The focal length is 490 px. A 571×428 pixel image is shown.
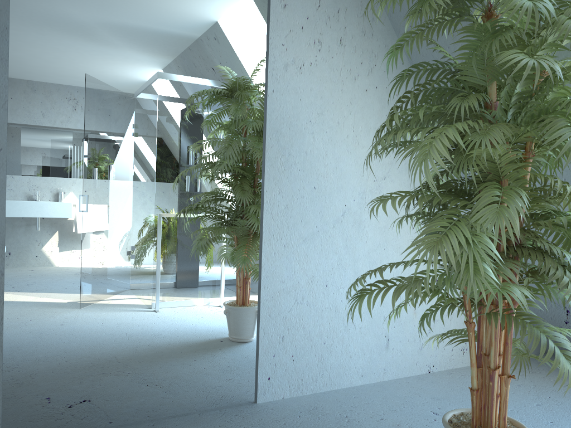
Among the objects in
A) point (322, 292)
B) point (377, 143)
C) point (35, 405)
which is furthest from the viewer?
point (322, 292)

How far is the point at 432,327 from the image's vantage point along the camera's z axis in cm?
298

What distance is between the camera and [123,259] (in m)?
2.13

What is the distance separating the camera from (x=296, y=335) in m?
2.53

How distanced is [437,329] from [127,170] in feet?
6.64

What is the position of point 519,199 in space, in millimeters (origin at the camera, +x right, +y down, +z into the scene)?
(663, -42, 1397)

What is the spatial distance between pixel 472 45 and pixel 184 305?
1.59m

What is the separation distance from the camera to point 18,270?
1947 millimetres

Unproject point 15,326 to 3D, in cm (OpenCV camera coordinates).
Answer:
(-106, 44, 195)

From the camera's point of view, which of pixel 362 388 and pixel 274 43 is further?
pixel 362 388

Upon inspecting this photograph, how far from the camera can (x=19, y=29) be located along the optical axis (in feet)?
6.28

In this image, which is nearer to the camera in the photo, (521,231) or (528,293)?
(528,293)

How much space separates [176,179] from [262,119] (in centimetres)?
52

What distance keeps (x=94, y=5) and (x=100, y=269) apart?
1097mm

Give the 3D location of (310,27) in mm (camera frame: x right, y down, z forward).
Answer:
(128, -947, 2504)

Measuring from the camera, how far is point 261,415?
2.31 metres

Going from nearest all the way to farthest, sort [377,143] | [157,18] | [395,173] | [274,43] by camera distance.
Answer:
[377,143]
[157,18]
[274,43]
[395,173]

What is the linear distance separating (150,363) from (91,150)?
96 cm

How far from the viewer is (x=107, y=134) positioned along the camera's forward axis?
208 cm

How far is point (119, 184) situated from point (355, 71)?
136 centimetres

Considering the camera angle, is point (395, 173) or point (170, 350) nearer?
point (170, 350)

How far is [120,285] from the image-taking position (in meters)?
2.13

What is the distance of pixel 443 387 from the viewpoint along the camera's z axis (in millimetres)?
2744
